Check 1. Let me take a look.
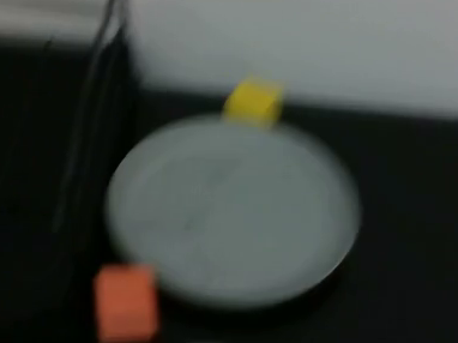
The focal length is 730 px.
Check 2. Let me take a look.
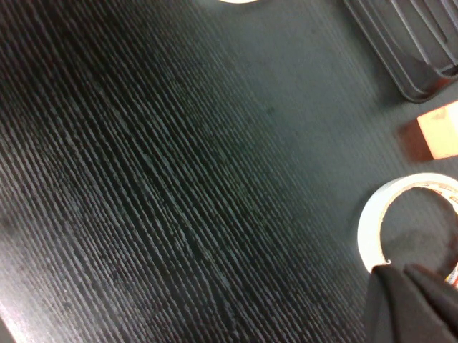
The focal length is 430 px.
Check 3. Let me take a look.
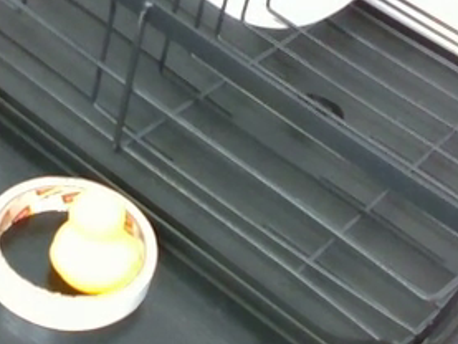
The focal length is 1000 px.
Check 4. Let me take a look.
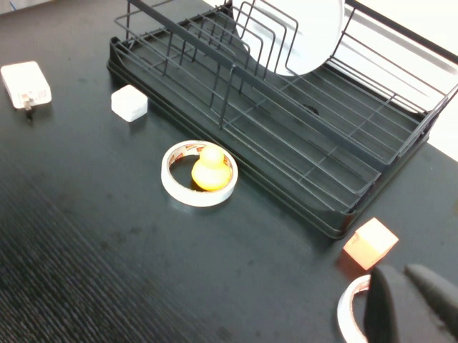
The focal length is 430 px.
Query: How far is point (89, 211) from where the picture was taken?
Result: 483 millimetres
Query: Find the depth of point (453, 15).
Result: 647 millimetres
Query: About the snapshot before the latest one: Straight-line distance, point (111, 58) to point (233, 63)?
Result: 210 millimetres
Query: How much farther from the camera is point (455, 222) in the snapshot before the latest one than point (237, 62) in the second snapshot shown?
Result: 127 millimetres
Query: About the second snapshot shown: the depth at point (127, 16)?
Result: 325 millimetres
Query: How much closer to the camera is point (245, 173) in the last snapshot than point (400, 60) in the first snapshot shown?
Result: 157 millimetres
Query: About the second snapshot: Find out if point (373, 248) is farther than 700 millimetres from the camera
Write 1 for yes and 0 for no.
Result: 0
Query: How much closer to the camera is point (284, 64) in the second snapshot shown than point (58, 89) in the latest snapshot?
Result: 254 millimetres
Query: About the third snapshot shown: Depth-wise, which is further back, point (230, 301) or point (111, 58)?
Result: point (111, 58)
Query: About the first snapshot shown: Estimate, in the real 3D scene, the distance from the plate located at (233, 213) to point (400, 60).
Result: 250 millimetres
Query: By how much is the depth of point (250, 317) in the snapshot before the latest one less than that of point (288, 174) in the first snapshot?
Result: 92 millimetres
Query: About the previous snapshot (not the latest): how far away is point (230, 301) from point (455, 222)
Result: 144 millimetres
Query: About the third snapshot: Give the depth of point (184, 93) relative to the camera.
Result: 668 millimetres
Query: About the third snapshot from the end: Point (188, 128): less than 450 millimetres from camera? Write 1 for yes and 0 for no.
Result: 1
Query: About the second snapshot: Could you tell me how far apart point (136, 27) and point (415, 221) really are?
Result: 267 millimetres
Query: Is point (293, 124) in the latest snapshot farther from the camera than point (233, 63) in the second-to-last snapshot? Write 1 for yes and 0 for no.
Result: 1
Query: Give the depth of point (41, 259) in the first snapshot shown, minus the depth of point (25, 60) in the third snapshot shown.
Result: -101 millimetres
